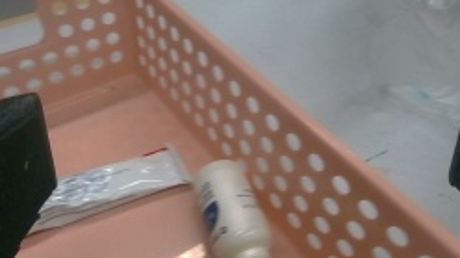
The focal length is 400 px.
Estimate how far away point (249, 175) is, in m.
0.233
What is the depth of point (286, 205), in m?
0.214
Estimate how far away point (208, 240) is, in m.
0.225
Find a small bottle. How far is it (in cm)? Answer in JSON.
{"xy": [236, 219], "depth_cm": 20.2}
